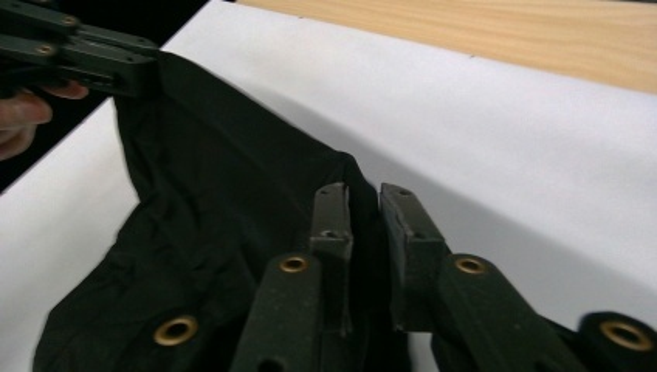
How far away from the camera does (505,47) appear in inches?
10.32

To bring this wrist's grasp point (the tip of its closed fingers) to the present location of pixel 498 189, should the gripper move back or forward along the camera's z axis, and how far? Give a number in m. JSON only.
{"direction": "forward", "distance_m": 0.070}

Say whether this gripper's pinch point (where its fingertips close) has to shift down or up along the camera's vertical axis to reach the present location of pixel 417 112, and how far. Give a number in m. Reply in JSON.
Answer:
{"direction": "up", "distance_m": 0.057}

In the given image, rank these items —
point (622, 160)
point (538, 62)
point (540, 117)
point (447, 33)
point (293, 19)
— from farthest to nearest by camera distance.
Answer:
point (293, 19) → point (447, 33) → point (538, 62) → point (540, 117) → point (622, 160)

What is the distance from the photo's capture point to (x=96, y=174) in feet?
1.184

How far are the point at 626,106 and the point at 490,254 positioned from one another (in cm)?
11.3

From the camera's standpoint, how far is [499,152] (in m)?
0.193

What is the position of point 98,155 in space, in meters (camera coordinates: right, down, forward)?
(-0.262, -0.034, 0.381)

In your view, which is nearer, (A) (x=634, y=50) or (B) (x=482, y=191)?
(B) (x=482, y=191)

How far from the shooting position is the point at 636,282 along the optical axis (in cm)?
13.9

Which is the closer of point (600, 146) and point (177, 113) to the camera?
point (600, 146)

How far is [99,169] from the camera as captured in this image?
363 mm

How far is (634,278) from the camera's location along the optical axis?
0.460 ft

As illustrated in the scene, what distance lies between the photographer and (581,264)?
150mm

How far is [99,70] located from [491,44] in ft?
0.898

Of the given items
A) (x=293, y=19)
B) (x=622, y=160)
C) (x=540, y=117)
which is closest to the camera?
(x=622, y=160)

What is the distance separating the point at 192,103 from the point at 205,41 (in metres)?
0.277

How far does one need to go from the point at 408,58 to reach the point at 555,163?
5.40 inches

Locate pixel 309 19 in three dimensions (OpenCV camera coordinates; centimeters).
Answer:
(-2.0, -17.6, 35.4)

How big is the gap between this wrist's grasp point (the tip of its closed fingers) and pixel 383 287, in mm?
33

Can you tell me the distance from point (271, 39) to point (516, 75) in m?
0.248

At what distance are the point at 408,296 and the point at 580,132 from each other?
168mm

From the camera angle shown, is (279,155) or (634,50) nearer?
(279,155)

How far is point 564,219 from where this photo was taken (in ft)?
0.531

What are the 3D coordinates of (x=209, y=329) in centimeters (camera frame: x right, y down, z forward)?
(-1.9, 2.3, 5.4)

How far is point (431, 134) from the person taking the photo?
217mm

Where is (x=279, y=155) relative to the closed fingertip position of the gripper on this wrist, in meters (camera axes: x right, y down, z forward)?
(-0.035, -0.023, 0.069)
